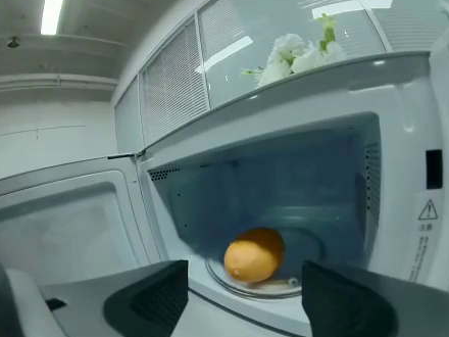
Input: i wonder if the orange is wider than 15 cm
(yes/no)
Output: No.
